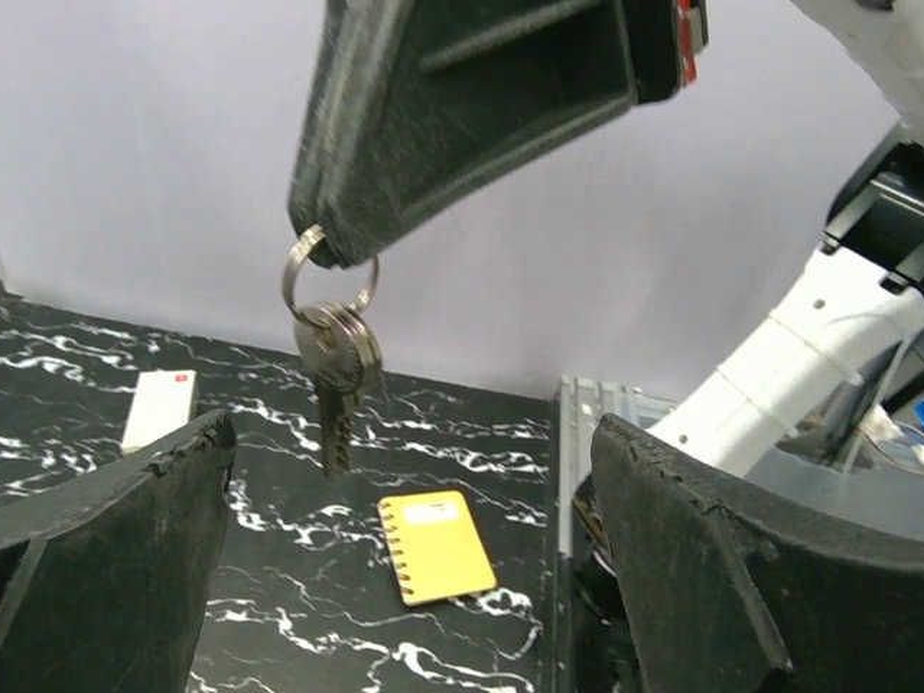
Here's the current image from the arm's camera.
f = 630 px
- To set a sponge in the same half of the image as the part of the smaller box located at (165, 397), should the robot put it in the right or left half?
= left
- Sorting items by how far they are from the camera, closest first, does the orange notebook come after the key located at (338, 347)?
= yes
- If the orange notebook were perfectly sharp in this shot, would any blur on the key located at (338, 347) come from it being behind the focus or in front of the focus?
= in front of the focus
